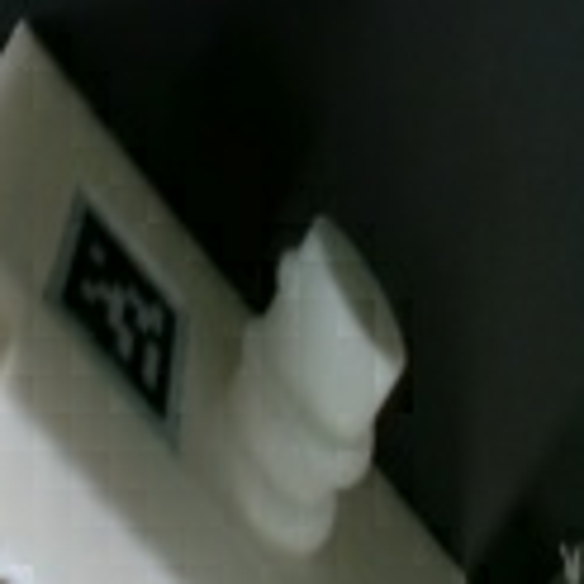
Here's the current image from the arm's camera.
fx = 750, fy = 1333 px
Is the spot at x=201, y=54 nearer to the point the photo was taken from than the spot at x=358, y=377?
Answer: no
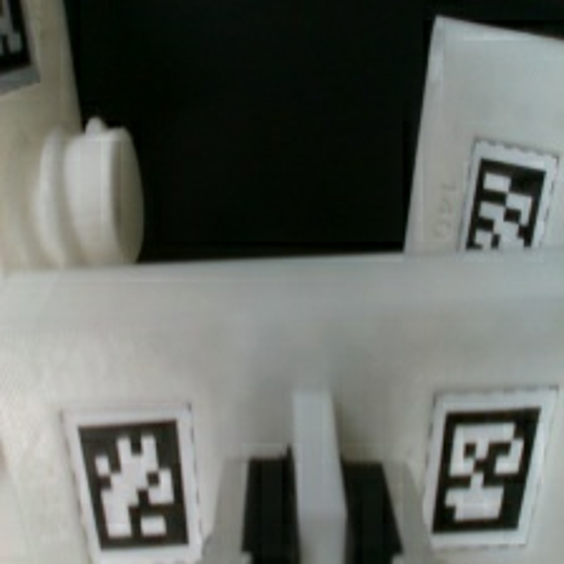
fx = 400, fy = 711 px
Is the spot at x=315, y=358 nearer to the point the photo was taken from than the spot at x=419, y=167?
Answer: yes
